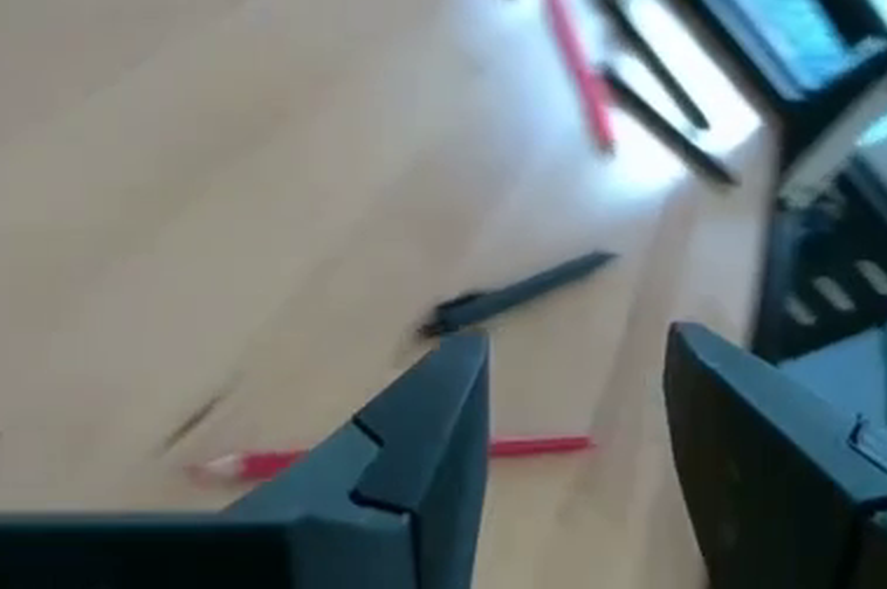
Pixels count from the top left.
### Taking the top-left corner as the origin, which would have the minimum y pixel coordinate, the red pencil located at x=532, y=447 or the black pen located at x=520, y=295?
the black pen

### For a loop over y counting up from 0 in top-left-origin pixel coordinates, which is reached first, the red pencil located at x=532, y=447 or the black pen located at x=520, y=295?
the black pen

